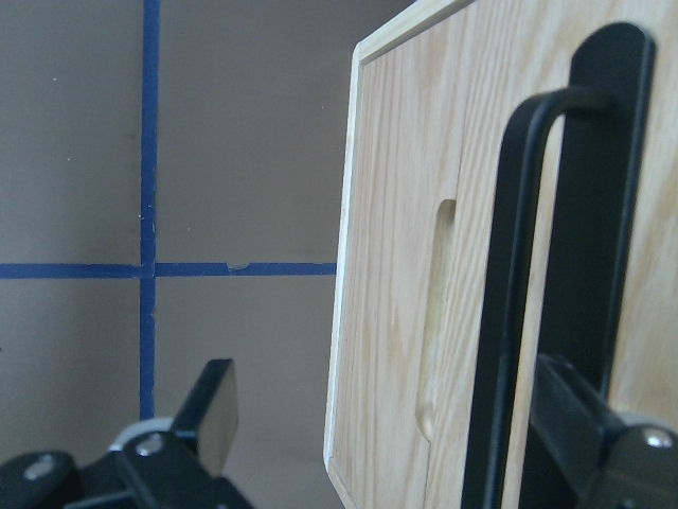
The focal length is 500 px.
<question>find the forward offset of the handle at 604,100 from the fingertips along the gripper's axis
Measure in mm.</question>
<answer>About 8 millimetres.</answer>
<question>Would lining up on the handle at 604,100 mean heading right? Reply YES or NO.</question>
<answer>YES.</answer>
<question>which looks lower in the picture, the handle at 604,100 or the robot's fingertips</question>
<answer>The robot's fingertips.</answer>
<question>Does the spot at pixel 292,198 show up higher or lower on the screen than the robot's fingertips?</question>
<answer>Higher.</answer>
